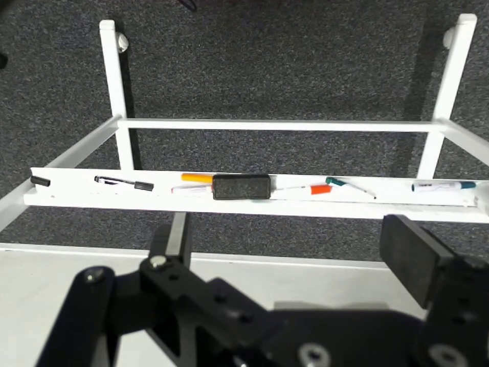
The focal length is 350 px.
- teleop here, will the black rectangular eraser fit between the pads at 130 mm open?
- Yes
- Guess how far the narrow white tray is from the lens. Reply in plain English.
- Roughly 833 mm from the viewpoint.
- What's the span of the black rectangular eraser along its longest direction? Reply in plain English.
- I make the black rectangular eraser about 132 mm.
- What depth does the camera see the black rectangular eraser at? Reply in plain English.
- About 766 mm.
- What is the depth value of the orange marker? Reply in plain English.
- It's 787 mm away.
